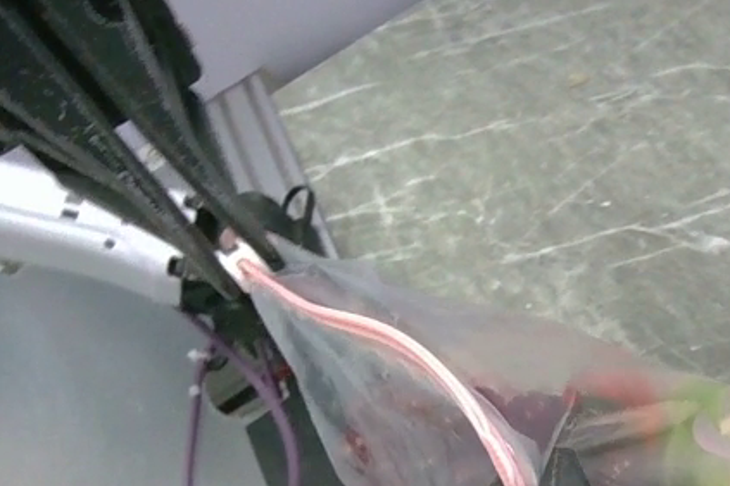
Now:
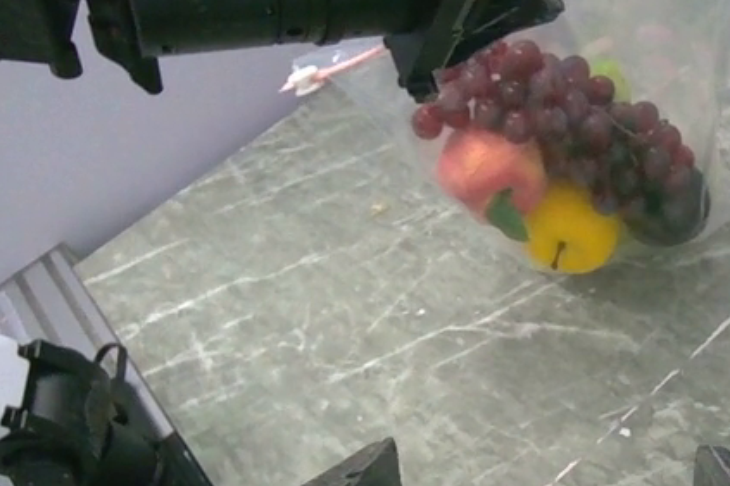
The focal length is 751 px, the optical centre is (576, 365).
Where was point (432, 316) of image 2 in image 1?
[616, 210]
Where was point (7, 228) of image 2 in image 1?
[214, 48]
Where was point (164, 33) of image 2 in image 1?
moved
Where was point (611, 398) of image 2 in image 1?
out of view
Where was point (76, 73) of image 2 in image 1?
moved
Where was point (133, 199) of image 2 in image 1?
[331, 30]
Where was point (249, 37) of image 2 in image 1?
moved
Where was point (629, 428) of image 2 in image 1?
out of view
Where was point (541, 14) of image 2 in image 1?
out of view
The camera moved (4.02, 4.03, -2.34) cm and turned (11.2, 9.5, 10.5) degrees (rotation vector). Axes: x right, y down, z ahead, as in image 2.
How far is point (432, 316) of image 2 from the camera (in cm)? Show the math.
Same point in image 1: (616, 210)
Lens distortion: small
Without the rotation = (616, 210) rotated by (-11.2, -9.5, -10.5) degrees = (477, 365)
Parallax in y = 365 - 316 = 49 px
Pixels from centre = 365 - 365 = 0 px
Depth = (focal length * move down - pixels from centre * move ahead) / parallax = (751 * 4.03 - 0 * (-2.34)) / 49 = (3026.53 - 0) / 49 = 3026.53 / 49 = 61.8 cm
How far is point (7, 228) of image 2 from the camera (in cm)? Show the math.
Same point in image 1: (214, 48)
Lens distortion: too large to triangulate
Depth by eye ≈ 68.9 cm
